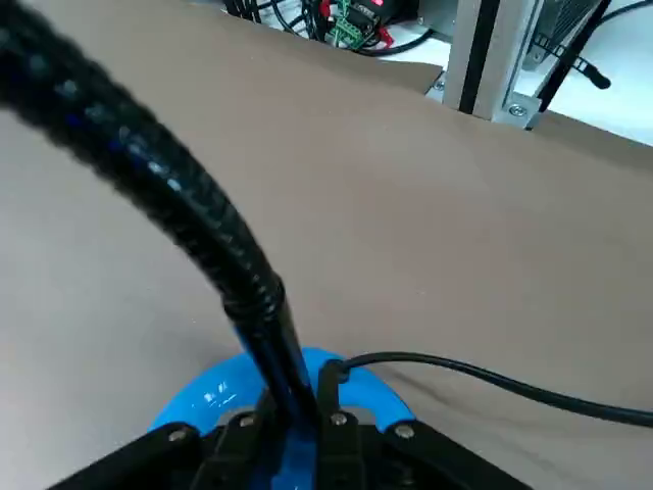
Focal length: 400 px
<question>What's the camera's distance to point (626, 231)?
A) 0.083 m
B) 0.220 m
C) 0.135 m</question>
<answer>B</answer>
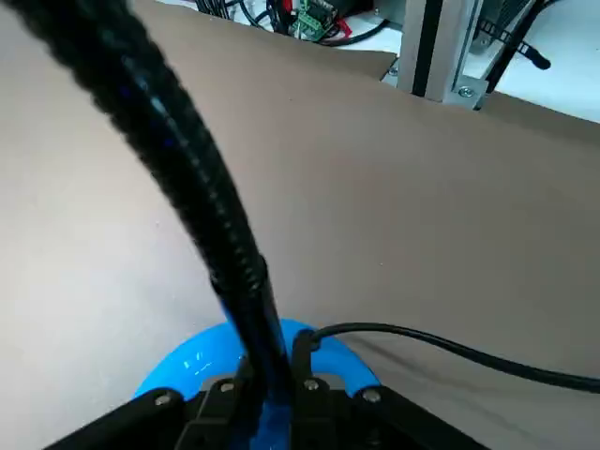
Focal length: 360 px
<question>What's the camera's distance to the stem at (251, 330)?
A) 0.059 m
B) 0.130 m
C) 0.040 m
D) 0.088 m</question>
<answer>D</answer>
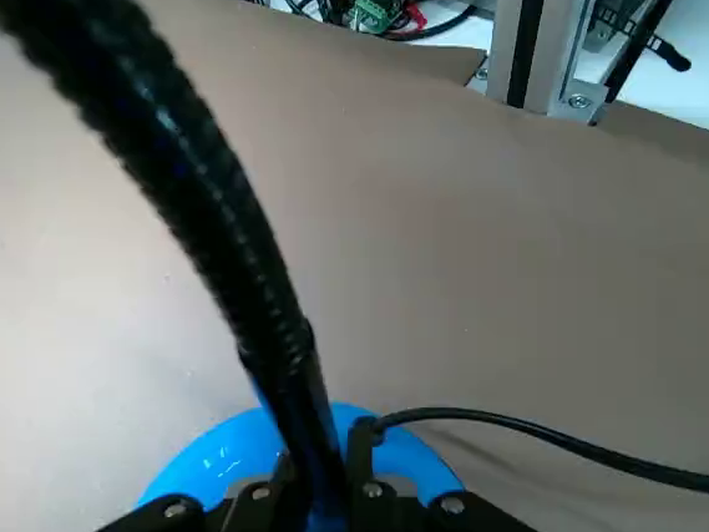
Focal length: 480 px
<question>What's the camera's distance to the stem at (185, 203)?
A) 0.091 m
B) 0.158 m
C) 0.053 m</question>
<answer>C</answer>
